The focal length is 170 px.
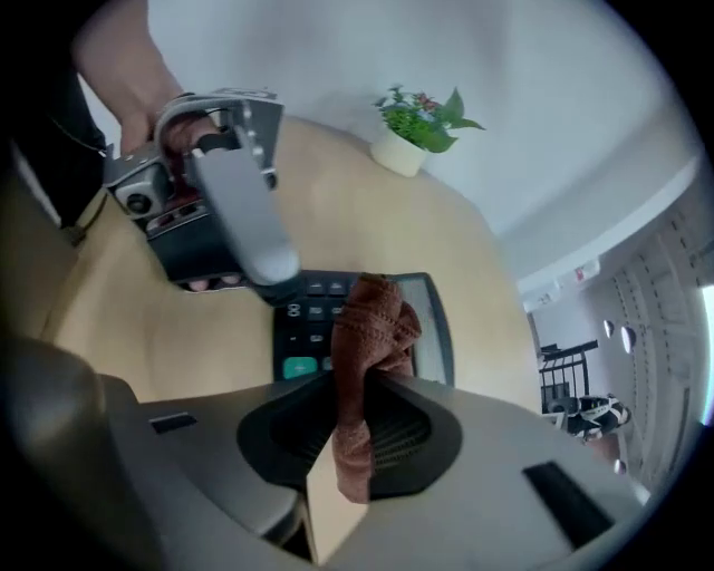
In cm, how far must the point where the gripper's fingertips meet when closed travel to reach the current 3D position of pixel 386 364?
2.7

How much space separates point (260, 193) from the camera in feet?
0.229

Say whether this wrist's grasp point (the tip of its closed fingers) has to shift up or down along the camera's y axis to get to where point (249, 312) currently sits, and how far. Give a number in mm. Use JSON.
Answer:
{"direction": "up", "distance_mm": 29}

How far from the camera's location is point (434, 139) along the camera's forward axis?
0.267 meters

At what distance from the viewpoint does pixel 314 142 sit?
0.879 feet

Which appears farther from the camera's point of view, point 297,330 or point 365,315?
point 297,330

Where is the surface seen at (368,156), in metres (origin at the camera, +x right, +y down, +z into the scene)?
(0.027, -0.290, 0.330)

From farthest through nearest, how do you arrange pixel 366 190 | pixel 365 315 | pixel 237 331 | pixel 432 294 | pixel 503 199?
pixel 503 199 > pixel 366 190 > pixel 432 294 > pixel 237 331 > pixel 365 315

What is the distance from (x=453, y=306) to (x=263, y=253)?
0.885 feet

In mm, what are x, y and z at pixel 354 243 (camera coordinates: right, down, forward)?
(-3, -50, 205)

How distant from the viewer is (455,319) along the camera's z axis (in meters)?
0.237

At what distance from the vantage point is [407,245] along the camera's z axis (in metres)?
0.252

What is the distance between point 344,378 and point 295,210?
0.609 feet

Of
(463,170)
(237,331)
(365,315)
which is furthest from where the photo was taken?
(463,170)

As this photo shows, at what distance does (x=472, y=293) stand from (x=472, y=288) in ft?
0.049

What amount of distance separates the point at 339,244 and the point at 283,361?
0.138m

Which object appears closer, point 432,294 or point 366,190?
point 432,294

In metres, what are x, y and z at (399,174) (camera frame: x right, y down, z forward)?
(0.102, -0.259, 0.351)

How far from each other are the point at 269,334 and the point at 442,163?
0.643 meters

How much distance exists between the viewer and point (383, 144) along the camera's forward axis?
12.00 inches

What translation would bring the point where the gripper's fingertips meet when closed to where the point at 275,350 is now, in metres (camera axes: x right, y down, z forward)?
(-0.050, -0.006, 0.000)

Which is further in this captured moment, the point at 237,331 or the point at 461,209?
the point at 461,209

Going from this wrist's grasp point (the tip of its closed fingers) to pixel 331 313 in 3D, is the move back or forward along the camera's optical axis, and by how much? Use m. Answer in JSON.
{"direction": "forward", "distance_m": 0.022}

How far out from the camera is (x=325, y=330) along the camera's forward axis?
122 mm

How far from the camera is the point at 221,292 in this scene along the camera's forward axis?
120 millimetres

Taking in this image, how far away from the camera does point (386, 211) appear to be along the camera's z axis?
0.868 ft

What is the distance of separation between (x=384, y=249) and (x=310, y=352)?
0.540ft
